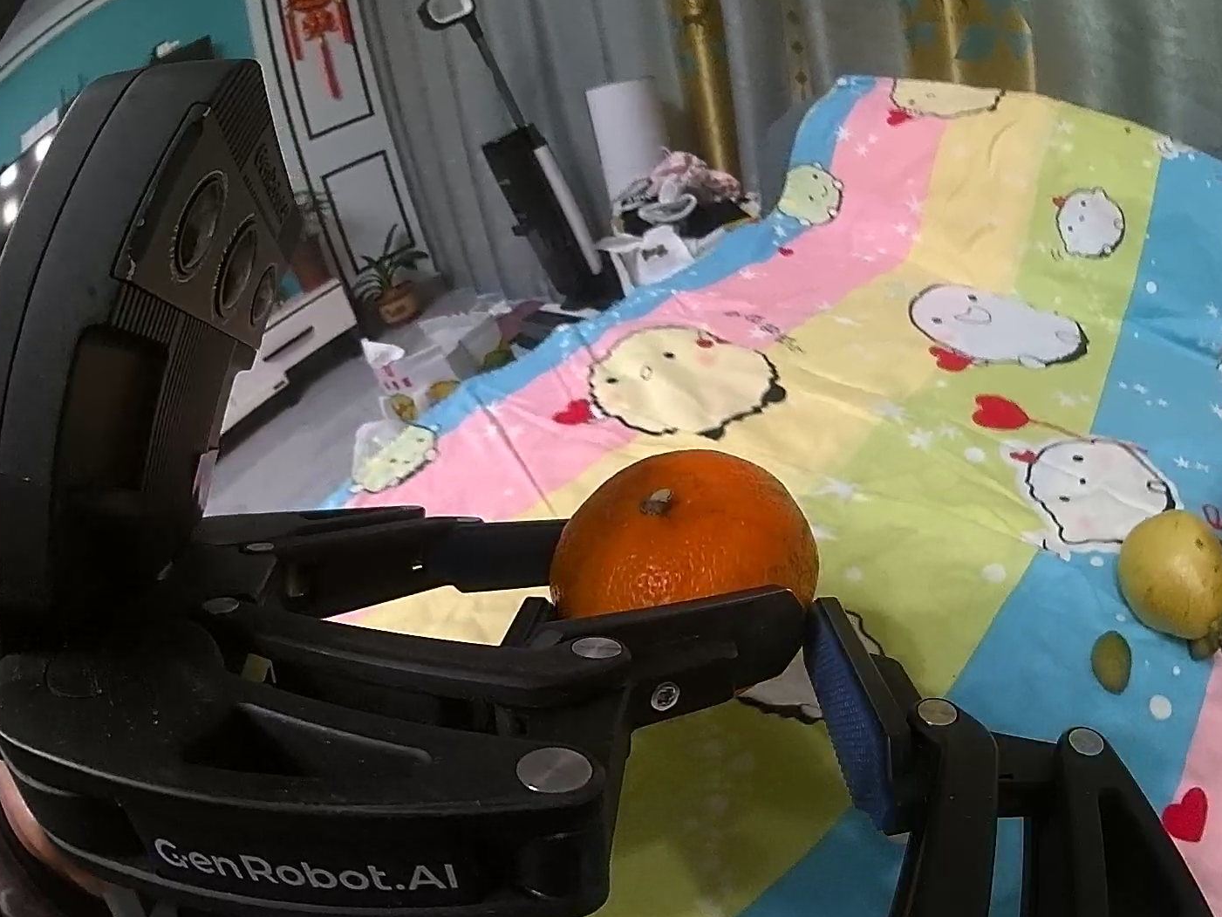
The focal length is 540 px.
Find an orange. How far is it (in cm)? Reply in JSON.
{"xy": [682, 523], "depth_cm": 10.9}
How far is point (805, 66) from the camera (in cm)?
82.1
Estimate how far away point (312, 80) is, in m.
1.41
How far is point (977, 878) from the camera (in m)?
0.04
